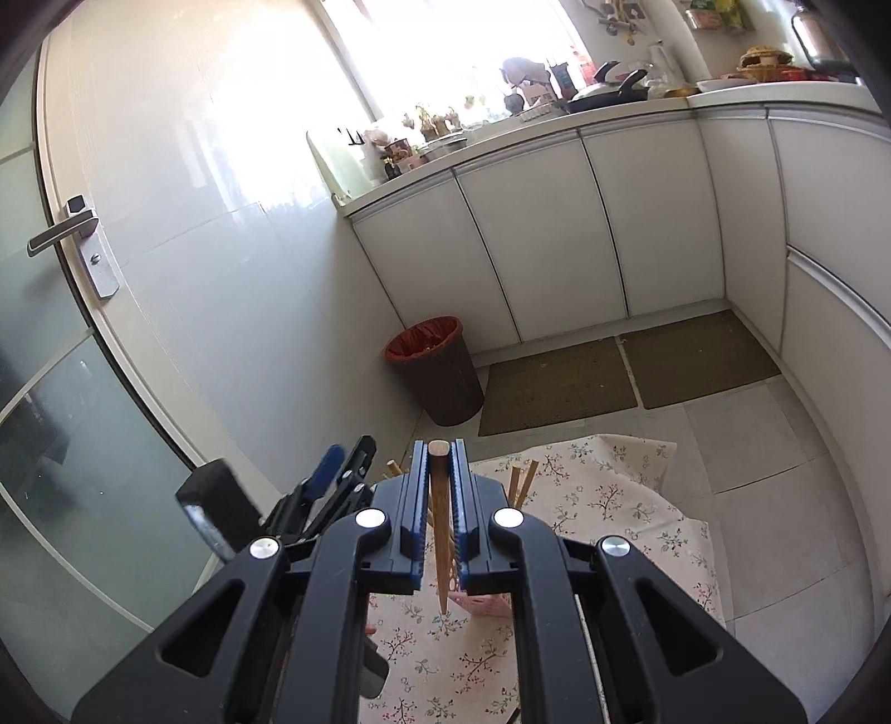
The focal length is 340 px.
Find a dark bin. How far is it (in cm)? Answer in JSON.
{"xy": [431, 355], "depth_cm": 98.3}
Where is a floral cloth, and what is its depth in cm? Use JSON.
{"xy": [450, 644], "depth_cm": 33.9}
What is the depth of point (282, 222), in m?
0.796
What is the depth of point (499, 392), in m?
1.179
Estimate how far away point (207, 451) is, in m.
0.419
